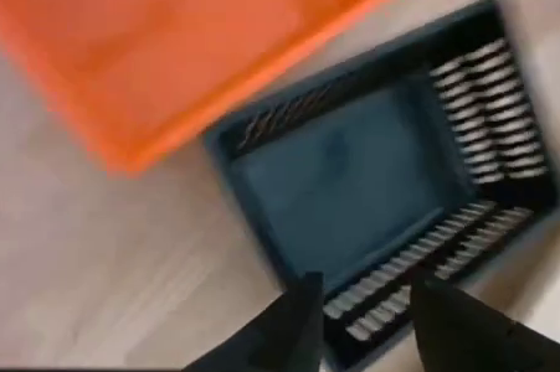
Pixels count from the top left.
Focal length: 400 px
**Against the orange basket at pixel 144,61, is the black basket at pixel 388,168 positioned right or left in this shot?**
Right.

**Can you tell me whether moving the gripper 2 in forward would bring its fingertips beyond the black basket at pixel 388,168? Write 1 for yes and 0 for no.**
0

